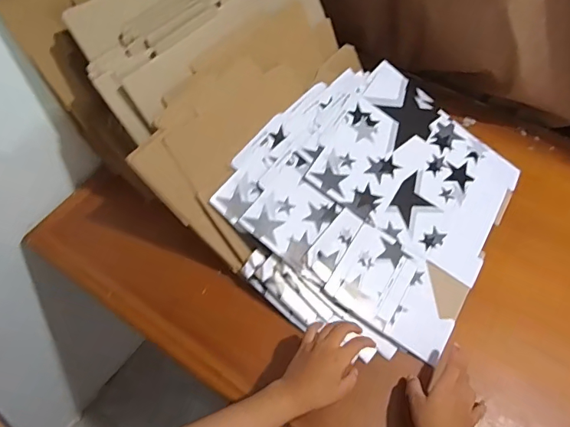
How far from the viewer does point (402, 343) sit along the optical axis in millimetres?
664

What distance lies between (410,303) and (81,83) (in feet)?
2.072

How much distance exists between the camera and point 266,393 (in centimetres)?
51.4

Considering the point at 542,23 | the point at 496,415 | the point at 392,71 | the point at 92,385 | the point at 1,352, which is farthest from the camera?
the point at 92,385

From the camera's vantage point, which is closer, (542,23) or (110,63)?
(110,63)

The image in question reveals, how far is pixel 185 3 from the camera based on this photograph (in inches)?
26.43

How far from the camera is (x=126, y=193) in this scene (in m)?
0.841

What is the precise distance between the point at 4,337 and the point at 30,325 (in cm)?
5.9

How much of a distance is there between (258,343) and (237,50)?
471 mm

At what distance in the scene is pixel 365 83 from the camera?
814 millimetres

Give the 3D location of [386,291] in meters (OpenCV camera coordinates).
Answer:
(0.160, 0.124, 0.686)

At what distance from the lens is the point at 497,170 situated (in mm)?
810

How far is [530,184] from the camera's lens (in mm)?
831

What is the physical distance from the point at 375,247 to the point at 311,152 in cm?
19.2

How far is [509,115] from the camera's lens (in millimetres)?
915

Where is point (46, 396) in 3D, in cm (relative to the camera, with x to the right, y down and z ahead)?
(-64.6, 49.4, 117.7)

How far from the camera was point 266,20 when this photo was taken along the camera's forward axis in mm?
731

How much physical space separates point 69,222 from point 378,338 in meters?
0.588

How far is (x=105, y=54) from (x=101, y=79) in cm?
4.5

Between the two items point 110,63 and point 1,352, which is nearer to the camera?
point 110,63

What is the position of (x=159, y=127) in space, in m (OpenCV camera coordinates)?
(-0.187, -0.129, 0.650)

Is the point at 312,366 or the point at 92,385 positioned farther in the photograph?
the point at 92,385

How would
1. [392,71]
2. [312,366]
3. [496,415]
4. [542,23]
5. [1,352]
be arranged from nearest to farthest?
[312,366]
[496,415]
[542,23]
[392,71]
[1,352]
